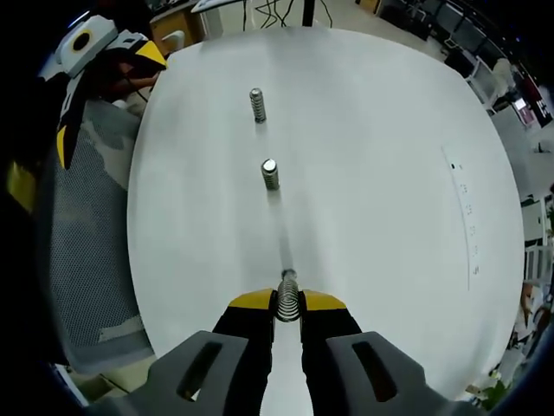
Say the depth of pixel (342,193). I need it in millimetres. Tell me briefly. Roughly 221 millimetres.
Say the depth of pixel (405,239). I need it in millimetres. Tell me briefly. Roughly 211 millimetres.
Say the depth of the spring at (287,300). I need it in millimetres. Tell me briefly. Roughly 107 millimetres.
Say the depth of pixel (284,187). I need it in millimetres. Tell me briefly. Roughly 221 millimetres.
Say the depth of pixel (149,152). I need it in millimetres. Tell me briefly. Roughly 231 millimetres.
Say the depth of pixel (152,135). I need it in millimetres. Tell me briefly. Roughly 237 millimetres.
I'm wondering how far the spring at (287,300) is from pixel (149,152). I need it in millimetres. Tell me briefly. Best guess: 299 millimetres.
